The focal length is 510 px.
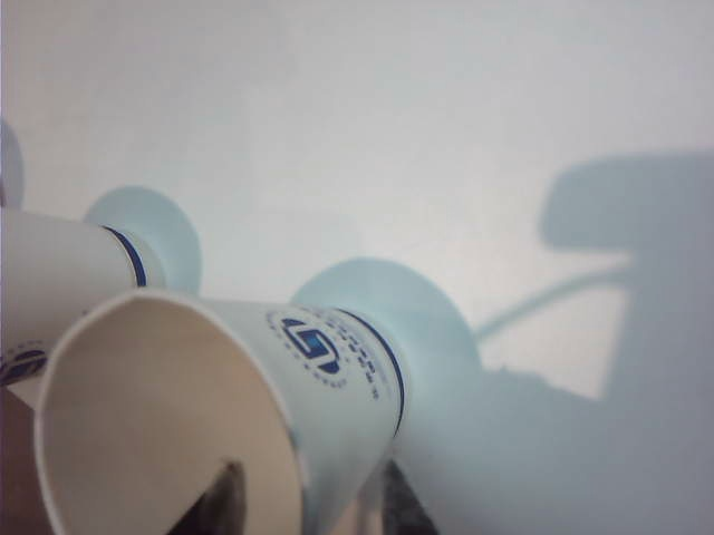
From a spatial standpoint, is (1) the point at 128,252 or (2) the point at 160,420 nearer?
(2) the point at 160,420

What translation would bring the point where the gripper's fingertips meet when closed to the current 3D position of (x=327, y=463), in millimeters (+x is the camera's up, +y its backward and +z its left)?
(-1, -4, -2)

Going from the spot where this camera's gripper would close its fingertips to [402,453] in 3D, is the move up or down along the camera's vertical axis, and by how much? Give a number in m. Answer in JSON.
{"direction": "down", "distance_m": 0.027}

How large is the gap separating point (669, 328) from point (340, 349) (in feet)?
0.304

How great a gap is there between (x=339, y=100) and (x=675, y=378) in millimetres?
139

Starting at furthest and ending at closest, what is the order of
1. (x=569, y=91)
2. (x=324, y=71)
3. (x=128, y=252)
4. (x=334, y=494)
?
(x=128, y=252) > (x=324, y=71) > (x=569, y=91) > (x=334, y=494)

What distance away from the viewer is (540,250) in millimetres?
157

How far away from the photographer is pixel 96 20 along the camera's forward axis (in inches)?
9.23

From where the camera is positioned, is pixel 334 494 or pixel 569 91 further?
pixel 569 91

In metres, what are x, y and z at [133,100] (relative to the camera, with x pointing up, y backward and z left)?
(0.073, -0.225, 0.102)

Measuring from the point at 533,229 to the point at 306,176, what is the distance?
84 millimetres

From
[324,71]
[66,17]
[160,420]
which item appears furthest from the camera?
[66,17]

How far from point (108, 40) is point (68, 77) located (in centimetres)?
2.9

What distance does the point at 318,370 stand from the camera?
0.112 m

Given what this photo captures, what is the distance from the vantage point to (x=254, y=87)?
19.9 centimetres

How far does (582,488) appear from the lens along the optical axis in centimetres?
15.2

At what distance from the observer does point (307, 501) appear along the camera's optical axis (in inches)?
3.54

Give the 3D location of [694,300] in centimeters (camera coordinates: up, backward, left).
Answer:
(-1.0, -14.1, -9.1)

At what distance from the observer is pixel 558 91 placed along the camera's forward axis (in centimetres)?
15.5

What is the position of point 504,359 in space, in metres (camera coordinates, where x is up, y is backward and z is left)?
(-0.030, -0.161, -0.045)

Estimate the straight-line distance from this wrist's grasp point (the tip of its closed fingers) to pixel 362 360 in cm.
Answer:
4.4

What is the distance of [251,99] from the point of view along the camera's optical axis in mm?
200

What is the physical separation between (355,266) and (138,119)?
0.123 m

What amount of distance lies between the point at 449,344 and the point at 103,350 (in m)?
0.102

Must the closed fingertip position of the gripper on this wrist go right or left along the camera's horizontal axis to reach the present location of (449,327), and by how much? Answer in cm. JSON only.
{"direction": "right", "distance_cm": 3.7}

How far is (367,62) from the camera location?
0.180m

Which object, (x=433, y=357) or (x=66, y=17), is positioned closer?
(x=433, y=357)
